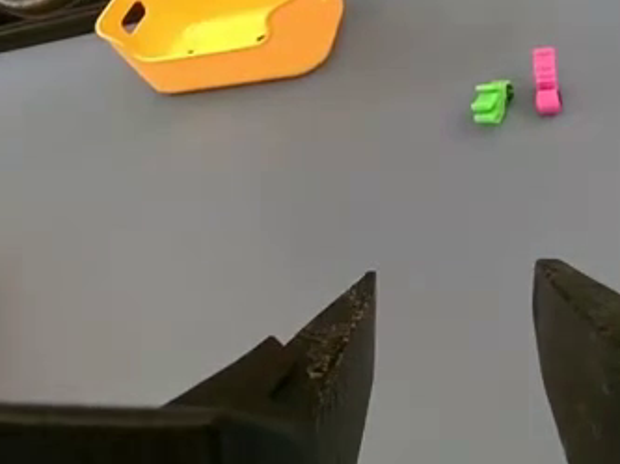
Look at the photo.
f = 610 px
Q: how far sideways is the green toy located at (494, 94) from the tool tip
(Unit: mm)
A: Right 44 mm.
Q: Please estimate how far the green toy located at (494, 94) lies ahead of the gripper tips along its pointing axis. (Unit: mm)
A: 204 mm.
